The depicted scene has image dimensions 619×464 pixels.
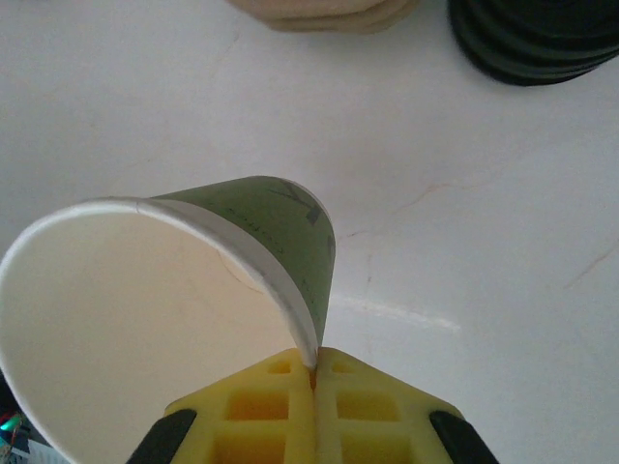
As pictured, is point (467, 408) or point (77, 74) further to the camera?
point (77, 74)

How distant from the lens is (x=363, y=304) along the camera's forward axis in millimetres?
276

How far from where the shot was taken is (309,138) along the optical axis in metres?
0.26

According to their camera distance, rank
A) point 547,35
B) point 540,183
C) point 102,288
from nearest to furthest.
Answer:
point 102,288 → point 547,35 → point 540,183

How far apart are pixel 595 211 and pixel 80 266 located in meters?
0.26

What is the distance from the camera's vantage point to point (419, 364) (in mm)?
275

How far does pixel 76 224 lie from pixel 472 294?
0.766 ft

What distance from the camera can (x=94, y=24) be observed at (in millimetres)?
282

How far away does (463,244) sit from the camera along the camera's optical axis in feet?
0.80

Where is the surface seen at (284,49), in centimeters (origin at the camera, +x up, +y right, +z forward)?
(11.9, -1.5, 24.6)

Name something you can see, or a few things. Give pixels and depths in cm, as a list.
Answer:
- paper cup (174,290): 14.9 cm

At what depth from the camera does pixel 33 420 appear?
0.10 metres

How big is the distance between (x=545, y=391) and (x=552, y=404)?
1.0 centimetres

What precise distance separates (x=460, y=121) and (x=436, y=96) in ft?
0.07

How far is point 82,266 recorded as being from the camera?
4.41 inches

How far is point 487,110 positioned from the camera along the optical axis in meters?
0.22

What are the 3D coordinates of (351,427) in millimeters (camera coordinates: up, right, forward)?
(-31, 7, 60)

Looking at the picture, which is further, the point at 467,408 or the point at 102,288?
the point at 467,408
